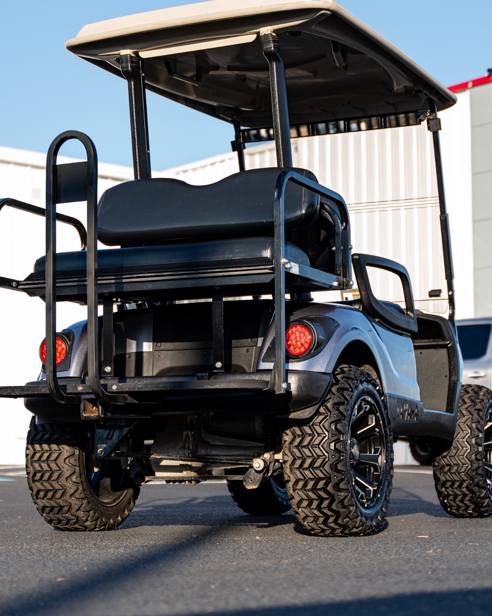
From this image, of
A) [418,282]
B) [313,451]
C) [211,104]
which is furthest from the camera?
[418,282]

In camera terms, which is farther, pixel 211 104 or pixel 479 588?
pixel 211 104

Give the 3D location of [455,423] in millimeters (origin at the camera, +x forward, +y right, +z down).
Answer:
(7032, 1469, 811)

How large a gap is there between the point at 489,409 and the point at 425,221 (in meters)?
1.50

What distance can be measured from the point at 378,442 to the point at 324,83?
2.84 m

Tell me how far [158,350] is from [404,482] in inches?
285

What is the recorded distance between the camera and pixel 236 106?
765 cm

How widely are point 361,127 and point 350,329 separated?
2807mm

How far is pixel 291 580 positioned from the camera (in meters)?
3.62

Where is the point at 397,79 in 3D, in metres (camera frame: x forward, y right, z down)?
(6.93, 1.05, -1.59)

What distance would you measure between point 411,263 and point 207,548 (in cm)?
931

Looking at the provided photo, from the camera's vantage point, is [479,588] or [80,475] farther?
[80,475]

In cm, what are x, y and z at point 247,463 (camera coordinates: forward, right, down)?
(533, 1, 82)

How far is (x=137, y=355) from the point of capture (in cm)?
546

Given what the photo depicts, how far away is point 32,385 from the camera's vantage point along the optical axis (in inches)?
204

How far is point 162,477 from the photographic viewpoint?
555cm

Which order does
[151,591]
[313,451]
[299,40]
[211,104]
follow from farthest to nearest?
1. [211,104]
2. [299,40]
3. [313,451]
4. [151,591]

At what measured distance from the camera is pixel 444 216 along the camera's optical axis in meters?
7.28

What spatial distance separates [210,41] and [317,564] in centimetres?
322

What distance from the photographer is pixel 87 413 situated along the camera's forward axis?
5088 millimetres

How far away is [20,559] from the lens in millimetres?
4382

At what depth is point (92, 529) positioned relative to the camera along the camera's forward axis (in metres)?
5.83

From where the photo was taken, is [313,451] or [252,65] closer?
[313,451]
